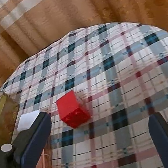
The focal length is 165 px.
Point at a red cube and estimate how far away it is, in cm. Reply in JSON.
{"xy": [73, 108], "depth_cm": 20.8}
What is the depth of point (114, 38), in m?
0.304
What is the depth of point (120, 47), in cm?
28.1
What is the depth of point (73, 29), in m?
0.464
